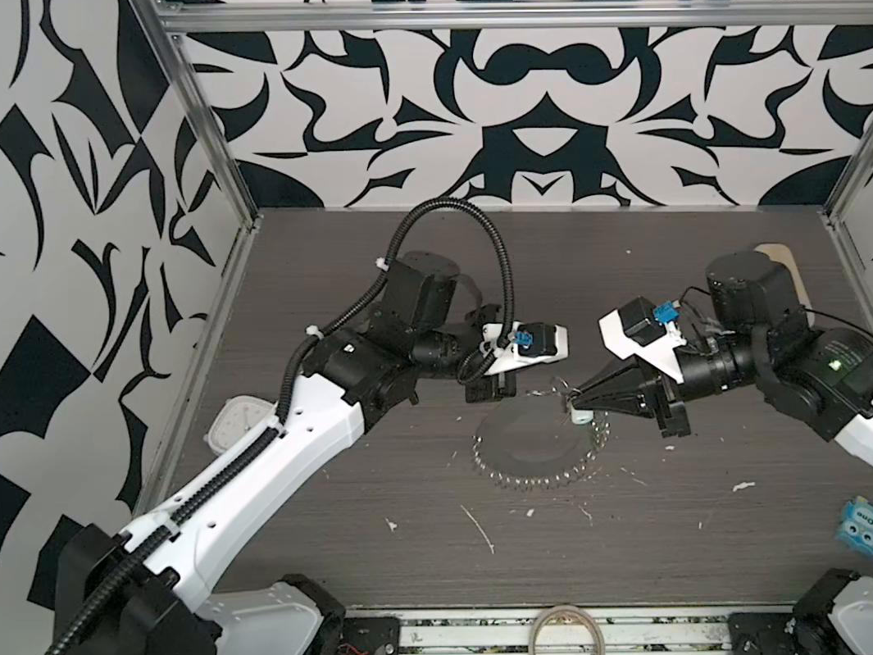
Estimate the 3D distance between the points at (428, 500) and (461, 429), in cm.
11.5
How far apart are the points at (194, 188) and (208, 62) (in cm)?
22.3
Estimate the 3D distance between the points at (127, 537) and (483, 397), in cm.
32.7
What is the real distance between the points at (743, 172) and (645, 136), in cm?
21.9
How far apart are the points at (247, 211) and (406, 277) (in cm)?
81.1
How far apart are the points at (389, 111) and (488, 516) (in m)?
0.694
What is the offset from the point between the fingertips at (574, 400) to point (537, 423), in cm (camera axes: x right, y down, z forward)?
-3.5, 2.8, 2.4
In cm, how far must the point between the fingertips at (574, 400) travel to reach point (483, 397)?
9.9
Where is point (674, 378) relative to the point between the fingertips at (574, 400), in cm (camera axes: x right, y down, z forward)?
8.5, -3.1, -5.4
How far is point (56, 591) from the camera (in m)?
0.415
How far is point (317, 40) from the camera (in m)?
0.997
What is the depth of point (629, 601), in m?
0.801
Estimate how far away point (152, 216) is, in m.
0.966
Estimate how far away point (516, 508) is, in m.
0.865
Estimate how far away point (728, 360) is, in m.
0.561
